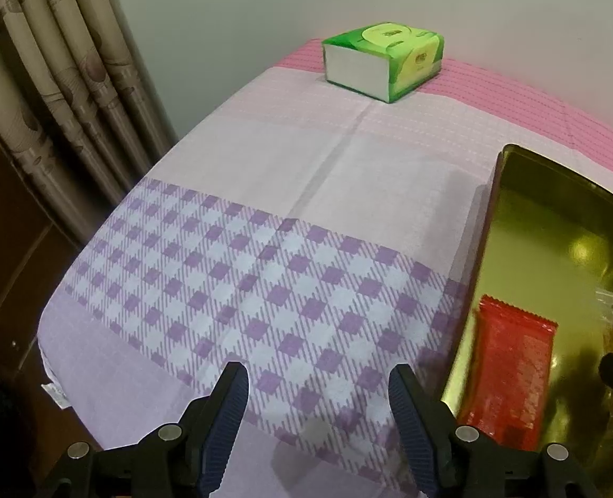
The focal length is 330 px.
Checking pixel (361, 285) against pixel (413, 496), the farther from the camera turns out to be pixel (361, 285).
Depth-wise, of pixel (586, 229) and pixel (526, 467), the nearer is pixel (526, 467).
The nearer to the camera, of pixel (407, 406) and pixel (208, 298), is pixel (407, 406).
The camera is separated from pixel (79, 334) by 21.9 centimeters.
